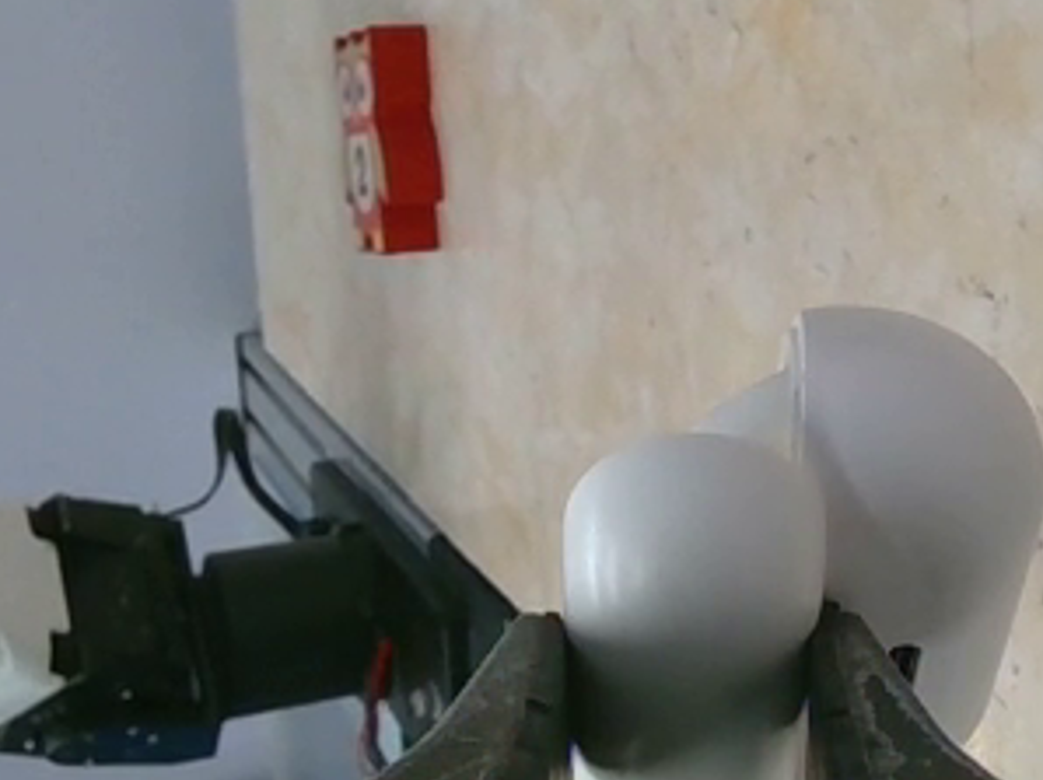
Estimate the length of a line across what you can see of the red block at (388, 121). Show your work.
True size ≈ 6.9 cm
Edges: (381, 27), (400, 253)
Apparent size = √((400 − 381)² + (253 − 27)²) = 227 px
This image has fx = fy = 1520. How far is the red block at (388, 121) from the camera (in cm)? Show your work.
Depth = focal length × true size ÷ apparent size = 1520 × 6.9 ÷ 227 = 46.2 cm
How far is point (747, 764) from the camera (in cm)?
13.8
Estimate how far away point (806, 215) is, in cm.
27.5
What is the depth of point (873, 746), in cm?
10.7
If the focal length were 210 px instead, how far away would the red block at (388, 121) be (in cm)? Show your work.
Depth = focal length × true size ÷ apparent size = 210 × 6.9 ÷ 227 = 6.4 cm
